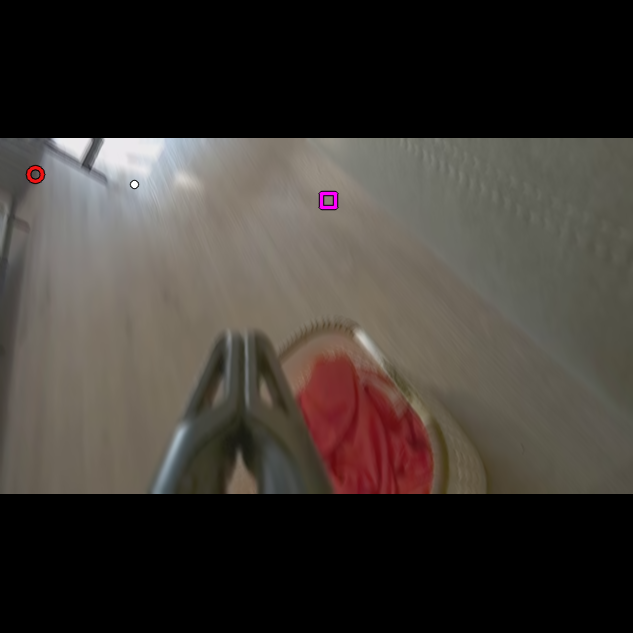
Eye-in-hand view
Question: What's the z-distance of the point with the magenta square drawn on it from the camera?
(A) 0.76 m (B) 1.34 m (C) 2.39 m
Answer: A

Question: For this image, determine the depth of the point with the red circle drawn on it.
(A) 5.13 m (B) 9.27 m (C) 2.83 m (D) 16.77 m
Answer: C

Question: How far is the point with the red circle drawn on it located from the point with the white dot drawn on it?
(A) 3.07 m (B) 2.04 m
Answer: B

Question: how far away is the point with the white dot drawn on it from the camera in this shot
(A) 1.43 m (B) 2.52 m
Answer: A

